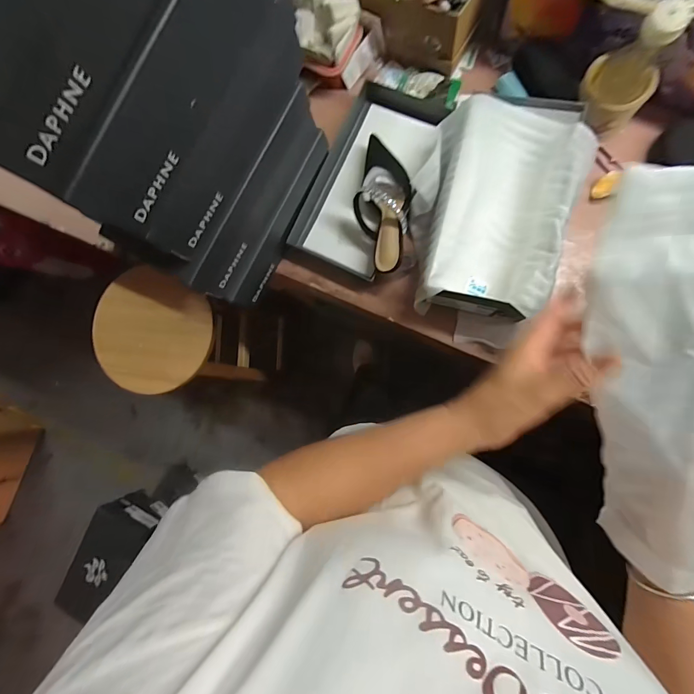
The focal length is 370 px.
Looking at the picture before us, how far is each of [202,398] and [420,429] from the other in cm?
119.8

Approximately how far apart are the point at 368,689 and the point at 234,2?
508 mm

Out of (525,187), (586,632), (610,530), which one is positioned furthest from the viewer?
(525,187)

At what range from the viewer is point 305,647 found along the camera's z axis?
174 millimetres

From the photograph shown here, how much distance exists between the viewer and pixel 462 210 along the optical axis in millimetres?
511

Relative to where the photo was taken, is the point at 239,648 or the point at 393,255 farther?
the point at 393,255

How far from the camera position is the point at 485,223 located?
1.770 feet

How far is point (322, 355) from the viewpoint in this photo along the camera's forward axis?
3.791 ft

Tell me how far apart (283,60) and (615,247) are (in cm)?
40.3

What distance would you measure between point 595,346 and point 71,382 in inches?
72.78

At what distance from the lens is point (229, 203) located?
47.1 cm

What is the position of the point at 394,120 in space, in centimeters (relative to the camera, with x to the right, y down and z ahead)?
(7.9, -37.6, 60.9)

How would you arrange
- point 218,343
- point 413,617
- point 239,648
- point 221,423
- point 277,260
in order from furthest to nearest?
point 221,423, point 218,343, point 277,260, point 413,617, point 239,648

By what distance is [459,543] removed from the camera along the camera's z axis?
25.6 centimetres

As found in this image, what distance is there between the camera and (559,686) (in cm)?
19.2

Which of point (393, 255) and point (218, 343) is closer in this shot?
point (393, 255)

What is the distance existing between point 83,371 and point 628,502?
185.0 centimetres

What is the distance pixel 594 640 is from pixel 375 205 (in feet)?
1.870

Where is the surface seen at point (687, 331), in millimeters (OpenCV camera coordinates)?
(248, -11, 268)

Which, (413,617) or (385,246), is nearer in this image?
(413,617)

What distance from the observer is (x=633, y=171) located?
0.266 m

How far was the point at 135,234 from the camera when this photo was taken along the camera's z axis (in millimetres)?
369

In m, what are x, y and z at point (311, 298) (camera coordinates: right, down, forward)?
(-0.108, -0.146, 1.107)
